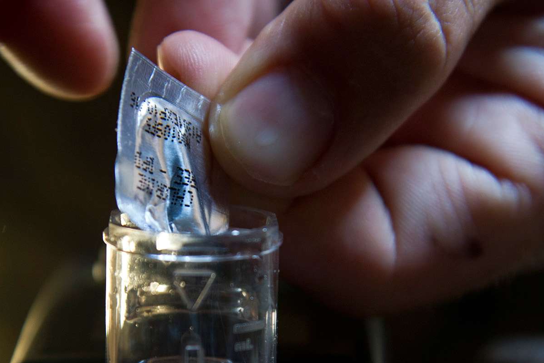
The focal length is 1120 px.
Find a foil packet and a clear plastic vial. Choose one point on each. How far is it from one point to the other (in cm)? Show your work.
Foil packet: pixel (164, 153), depth ≈ 15.1 cm
Clear plastic vial: pixel (192, 325), depth ≈ 14.8 cm
Offset across the image ≈ 2.3 cm
Depth offset = 15.1 − 14.8 = 0.3 cm
Distance = √(offset across the image² + depth offset²) = √(2.3² + 0.3²) = 2.3 cm
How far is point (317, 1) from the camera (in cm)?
16.3
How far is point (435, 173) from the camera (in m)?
0.211
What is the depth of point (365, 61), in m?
0.165
